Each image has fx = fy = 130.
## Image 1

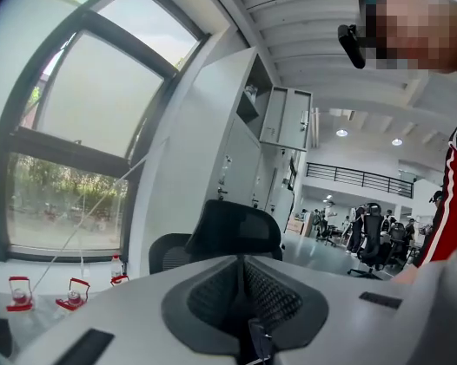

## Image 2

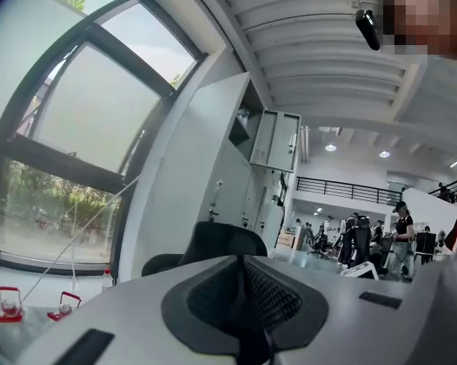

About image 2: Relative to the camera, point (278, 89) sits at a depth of 169.6cm.
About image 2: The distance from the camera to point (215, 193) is 52.5cm.
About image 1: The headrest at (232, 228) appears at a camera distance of 41.6cm.
